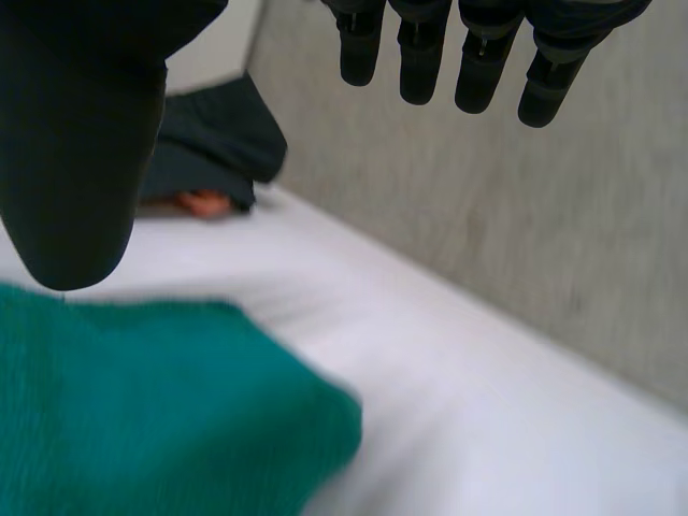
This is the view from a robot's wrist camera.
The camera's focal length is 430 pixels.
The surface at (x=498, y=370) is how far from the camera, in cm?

47.3

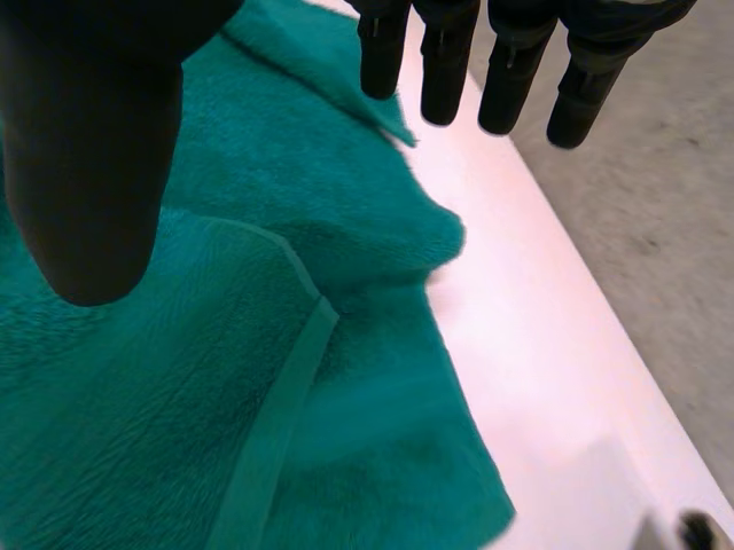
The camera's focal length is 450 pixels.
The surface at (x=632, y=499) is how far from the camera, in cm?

37.3

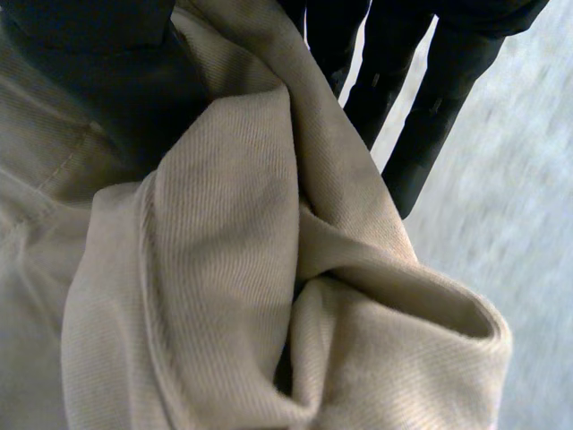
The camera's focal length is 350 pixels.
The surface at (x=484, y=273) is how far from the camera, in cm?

53.1

